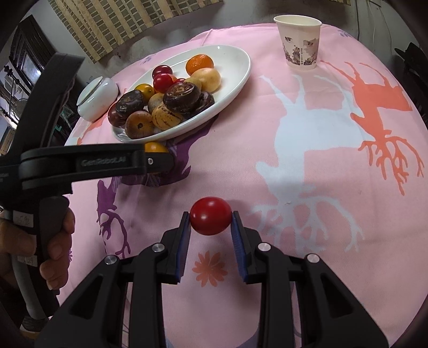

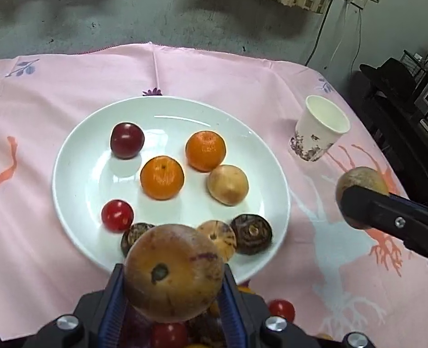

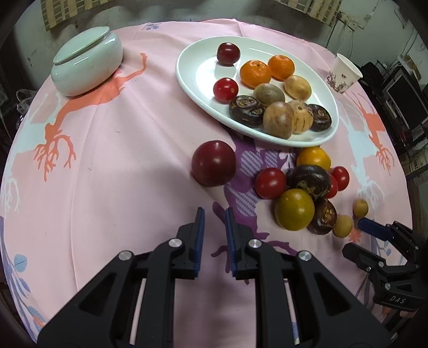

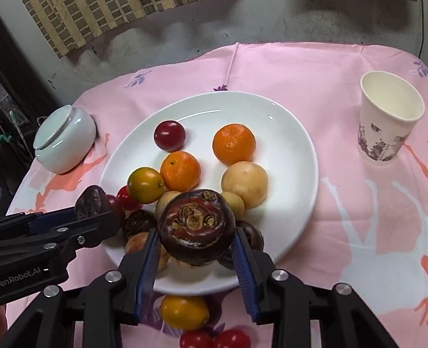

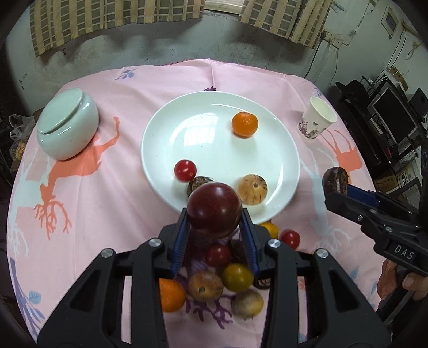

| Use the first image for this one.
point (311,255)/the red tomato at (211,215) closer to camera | point (311,255) |
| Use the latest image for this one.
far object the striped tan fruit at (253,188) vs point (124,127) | point (124,127) |
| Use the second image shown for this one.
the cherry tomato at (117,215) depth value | 237 millimetres |
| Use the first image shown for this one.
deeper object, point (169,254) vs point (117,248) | point (117,248) |
